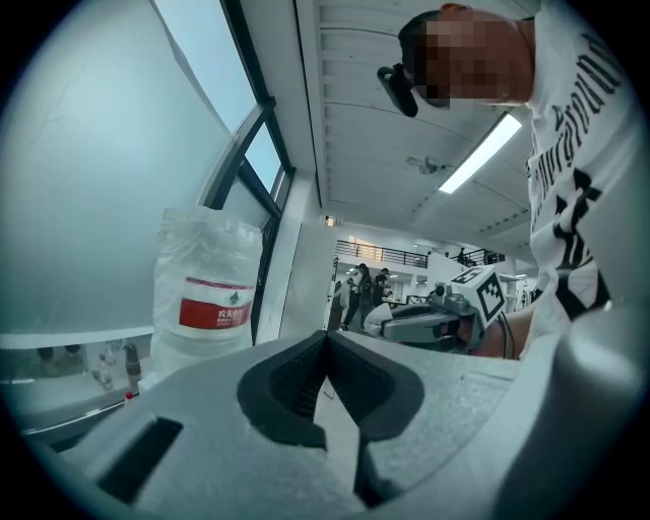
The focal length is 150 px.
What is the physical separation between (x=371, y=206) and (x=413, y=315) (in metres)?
3.085

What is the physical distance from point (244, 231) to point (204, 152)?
76.8 cm

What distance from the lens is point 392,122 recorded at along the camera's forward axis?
1224 millimetres

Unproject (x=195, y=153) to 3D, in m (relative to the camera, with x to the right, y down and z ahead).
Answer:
(-0.683, -0.547, 0.575)

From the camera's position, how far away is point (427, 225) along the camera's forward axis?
3077 mm

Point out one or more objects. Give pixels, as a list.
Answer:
- big water jug (204, 296)

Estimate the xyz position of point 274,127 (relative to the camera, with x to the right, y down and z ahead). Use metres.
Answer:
(-0.493, -1.286, 1.215)

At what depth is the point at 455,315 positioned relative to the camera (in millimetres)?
165

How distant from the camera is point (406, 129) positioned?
1249 mm

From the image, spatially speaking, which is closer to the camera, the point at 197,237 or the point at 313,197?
the point at 197,237

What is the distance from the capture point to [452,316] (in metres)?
0.164

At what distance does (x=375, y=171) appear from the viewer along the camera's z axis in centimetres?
202.2

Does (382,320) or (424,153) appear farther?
(424,153)

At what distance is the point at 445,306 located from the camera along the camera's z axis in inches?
7.60

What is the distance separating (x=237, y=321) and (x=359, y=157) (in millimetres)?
2241

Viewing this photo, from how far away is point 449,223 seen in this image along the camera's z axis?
2772 millimetres

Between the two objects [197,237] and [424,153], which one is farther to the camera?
[424,153]

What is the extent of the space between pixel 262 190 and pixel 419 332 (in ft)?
4.756
